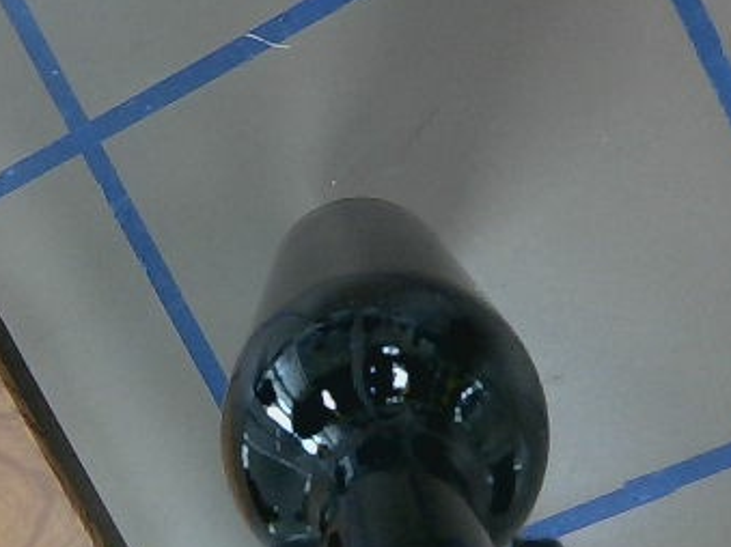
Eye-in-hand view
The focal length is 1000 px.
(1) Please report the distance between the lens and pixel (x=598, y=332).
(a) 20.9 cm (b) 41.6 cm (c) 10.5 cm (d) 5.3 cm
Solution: b
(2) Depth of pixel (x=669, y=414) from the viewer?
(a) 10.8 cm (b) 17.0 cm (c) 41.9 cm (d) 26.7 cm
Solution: c
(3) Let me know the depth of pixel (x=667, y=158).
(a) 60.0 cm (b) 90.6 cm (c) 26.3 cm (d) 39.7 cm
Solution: d
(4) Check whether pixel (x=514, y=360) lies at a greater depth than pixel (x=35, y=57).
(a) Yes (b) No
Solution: b
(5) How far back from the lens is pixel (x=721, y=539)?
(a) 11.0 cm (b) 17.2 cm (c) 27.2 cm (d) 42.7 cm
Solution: d
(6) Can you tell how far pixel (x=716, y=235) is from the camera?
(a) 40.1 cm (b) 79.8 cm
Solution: a
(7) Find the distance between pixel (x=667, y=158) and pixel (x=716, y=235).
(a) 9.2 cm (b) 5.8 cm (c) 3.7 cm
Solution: c
